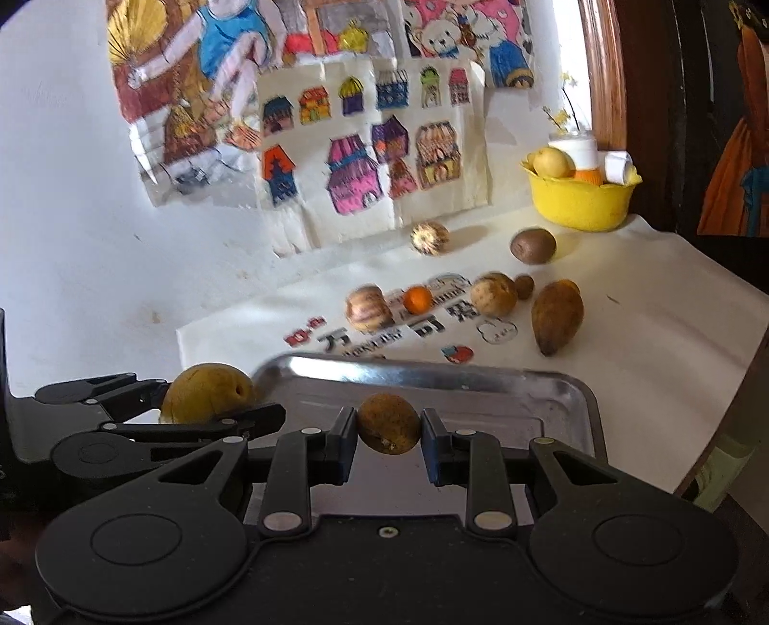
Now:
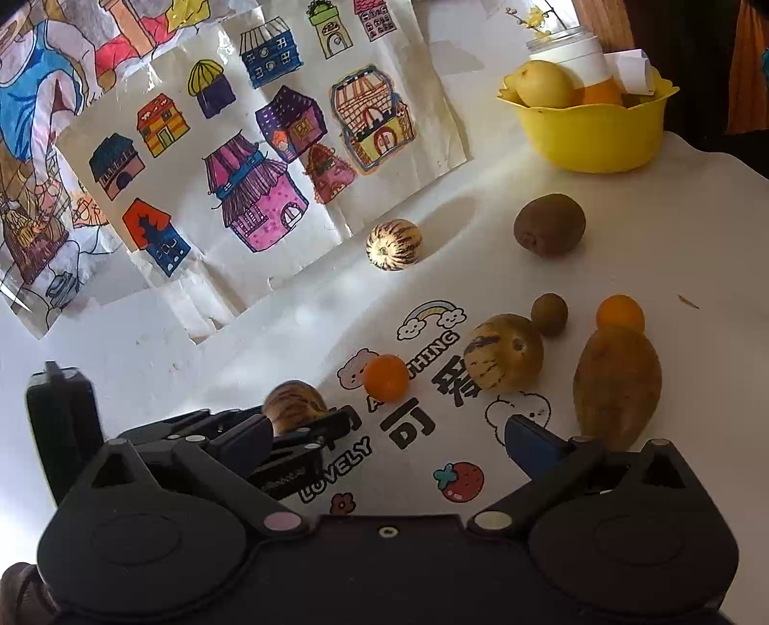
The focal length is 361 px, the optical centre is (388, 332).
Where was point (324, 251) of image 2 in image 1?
[381, 229]
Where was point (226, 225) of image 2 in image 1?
[326, 188]
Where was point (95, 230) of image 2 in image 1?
[238, 151]
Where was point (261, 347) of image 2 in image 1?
[318, 280]
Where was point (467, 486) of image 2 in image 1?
[463, 356]
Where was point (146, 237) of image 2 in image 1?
[272, 173]
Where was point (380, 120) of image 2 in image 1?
[442, 159]
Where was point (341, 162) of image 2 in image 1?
[410, 176]
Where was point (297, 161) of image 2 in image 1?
[385, 165]
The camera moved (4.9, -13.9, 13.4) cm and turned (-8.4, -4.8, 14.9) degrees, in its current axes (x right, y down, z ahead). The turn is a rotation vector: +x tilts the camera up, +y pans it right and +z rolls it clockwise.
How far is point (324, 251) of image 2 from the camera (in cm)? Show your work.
Same point in image 1: (381, 229)
Lens distortion: small
Corrected for the turn = (381, 229) rotated by (8.4, 4.8, -14.9) degrees = (377, 171)
Parallax in y = 171 − 251 = -80 px
Pixels from centre = 171 − 332 = -161 px
Depth = (focal length × move down − pixels from centre × move ahead) / parallax = (361 × (-13.9) − (-161) × 13.4) / (-80) = (-5017.9 − (-2157.4)) / (-80) = -2860.5 / (-80) = 35.8 cm
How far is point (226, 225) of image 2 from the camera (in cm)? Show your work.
Same point in image 1: (326, 188)
Lens distortion: too large to triangulate
Depth by eye ≈ 30.6 cm
